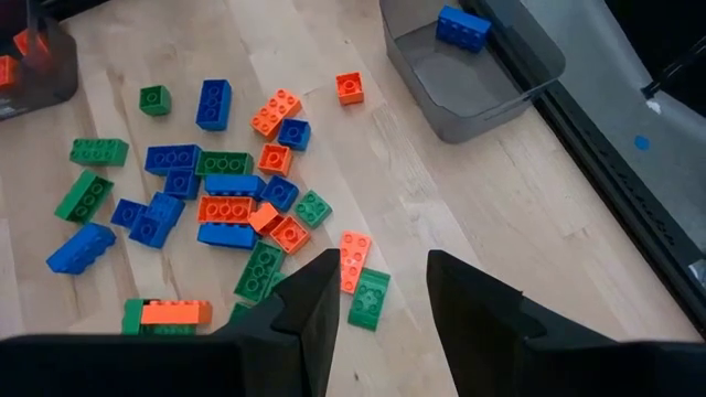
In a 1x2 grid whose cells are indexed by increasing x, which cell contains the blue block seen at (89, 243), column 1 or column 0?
Column 0.

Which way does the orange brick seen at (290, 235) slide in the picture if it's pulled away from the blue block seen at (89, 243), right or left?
Right.

